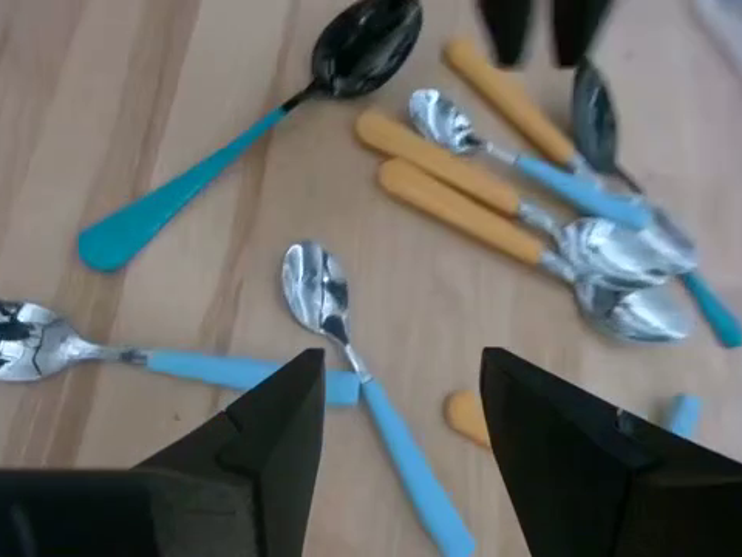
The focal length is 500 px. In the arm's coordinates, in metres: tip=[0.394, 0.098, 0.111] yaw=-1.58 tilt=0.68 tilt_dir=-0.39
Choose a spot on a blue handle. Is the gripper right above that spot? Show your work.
Blue handle: at (235, 373)
Going straight down, the gripper lands at: (302, 390)
Error right in the picture ≈ -0.029 m
Error up in the picture ≈ 0.006 m
Picture right, in the arm's axes = (cos(yaw), sin(yaw)) = (cos(-1.58), sin(-1.58)) = (-0.009, -1.000)
Picture up, in the arm's axes = (-sin(yaw), cos(yaw)) = (1.000, -0.009)
Move = error right × picture right + error up × picture up = -0.029 × (-0.009, -1.000) + 0.006 × (1.000, -0.009) = (0.006, 0.029) m
Target = tip + move = (0.394, 0.098) + (0.006, 0.029) = (0.400, 0.127) m
Distance to move = √(0.006² + 0.029²) = 0.030 m
Lined up (within 0.02 m)? 0.030 ≥ 0.02, so no
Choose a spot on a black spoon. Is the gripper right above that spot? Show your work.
Black spoon: at (367, 41)
Going straight down, the gripper lands at: (302, 390)
Error right in the picture ≈ 0.024 m
Error up in the picture ≈ 0.169 m
Picture right, in the arm's axes = (cos(yaw), sin(yaw)) = (cos(-1.58), sin(-1.58)) = (-0.009, -1.000)
Picture up, in the arm's axes = (-sin(yaw), cos(yaw)) = (1.000, -0.009)
Move = error right × picture right + error up × picture up = 0.024 × (-0.009, -1.000) + 0.169 × (1.000, -0.009) = (0.169, -0.026) m
Target = tip + move = (0.394, 0.098) + (0.169, -0.026) = (0.563, 0.072) m
Distance to move = √(0.169² + (-0.026)²) = 0.171 m
Lined up (within 0.02 m)? 0.171 ≥ 0.02, so no
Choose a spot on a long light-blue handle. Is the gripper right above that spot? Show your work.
Long light-blue handle: at (595, 201)
Going straight down, the gripper lands at: (302, 390)
Error right in the picture ≈ 0.167 m
Error up in the picture ≈ 0.108 m
Picture right, in the arm's axes = (cos(yaw), sin(yaw)) = (cos(-1.58), sin(-1.58)) = (-0.009, -1.000)
Picture up, in the arm's axes = (-sin(yaw), cos(yaw)) = (1.000, -0.009)
Move = error right × picture right + error up × picture up = 0.167 × (-0.009, -1.000) + 0.108 × (1.000, -0.009) = (0.106, -0.168) m
Target = tip + move = (0.394, 0.098) + (0.106, -0.168) = (0.500, -0.070) m
Distance to move = √(0.106² + (-0.168)²) = 0.199 m
Lined up (within 0.02 m)? 0.199 ≥ 0.02, so no
